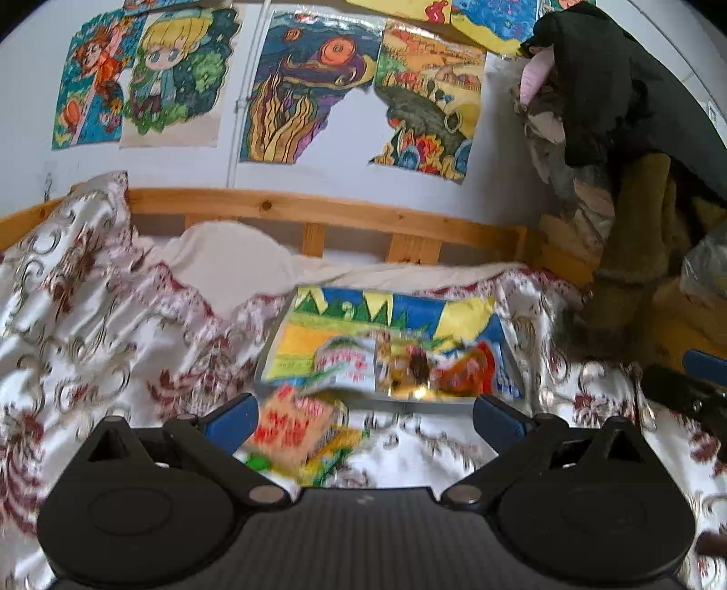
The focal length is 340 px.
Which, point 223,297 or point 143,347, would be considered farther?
point 223,297

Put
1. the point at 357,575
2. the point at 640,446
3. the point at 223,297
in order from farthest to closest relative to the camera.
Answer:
1. the point at 223,297
2. the point at 640,446
3. the point at 357,575

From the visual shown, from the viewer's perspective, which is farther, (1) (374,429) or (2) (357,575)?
(1) (374,429)

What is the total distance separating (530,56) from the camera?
543mm

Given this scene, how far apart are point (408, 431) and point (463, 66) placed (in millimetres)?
777

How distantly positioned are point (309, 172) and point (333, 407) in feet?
1.717

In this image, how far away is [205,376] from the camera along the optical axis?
389 mm

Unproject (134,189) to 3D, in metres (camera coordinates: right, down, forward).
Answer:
(-0.492, -0.267, 0.553)

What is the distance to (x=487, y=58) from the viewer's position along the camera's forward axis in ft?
1.966

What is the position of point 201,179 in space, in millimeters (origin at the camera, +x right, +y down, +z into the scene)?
(-361, -297, 630)

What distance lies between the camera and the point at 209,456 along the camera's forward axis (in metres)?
0.069

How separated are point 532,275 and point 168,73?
0.905m

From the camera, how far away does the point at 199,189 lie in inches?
23.16

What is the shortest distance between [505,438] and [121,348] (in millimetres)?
425

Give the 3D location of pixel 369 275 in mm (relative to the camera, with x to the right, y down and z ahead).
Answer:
(6, -77, 639)

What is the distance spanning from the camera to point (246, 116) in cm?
59.0

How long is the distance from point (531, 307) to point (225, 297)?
0.529m

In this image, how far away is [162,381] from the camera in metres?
0.360

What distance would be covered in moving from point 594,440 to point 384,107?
29.35 inches

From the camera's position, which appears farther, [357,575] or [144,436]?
[144,436]

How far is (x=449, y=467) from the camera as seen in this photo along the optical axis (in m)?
0.321

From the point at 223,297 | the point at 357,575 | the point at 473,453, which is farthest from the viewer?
the point at 223,297

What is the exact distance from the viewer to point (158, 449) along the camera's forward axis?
0.076 meters
